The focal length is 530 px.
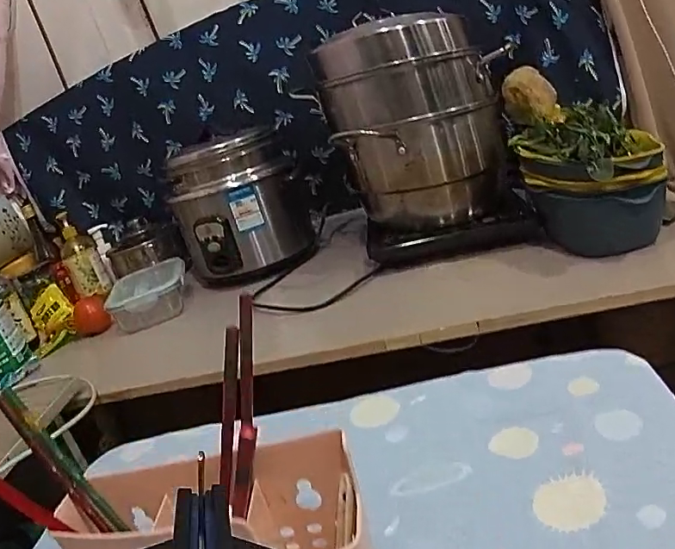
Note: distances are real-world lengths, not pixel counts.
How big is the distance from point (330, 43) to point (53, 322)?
759mm

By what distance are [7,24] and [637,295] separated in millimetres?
1470

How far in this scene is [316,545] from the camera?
31.0 cm

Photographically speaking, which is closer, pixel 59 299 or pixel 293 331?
pixel 293 331

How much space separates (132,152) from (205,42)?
320mm

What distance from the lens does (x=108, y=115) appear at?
1.14m

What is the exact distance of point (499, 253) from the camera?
793 millimetres

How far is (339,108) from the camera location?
2.646 feet

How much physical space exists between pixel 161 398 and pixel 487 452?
472 millimetres

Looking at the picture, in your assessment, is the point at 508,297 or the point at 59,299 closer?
the point at 508,297

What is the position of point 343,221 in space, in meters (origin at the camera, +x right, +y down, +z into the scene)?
(0.015, -0.119, 1.195)

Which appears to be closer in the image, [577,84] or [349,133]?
[349,133]

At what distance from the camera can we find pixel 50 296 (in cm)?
99.3

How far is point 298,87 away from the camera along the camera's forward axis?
1.09 m

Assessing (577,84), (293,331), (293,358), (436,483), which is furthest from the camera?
(577,84)

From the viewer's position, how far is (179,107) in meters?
1.12

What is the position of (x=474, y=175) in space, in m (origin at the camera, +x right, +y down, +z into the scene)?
(0.214, -0.154, 0.794)

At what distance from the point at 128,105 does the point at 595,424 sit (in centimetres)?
111.4

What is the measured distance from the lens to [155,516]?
313mm

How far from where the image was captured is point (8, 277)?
99.1 centimetres

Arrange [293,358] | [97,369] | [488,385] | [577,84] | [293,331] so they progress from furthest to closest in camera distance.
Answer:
[577,84] → [97,369] → [293,331] → [293,358] → [488,385]

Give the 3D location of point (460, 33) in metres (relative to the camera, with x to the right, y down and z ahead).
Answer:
(0.201, -0.364, 0.737)

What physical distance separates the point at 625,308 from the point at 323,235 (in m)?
0.64
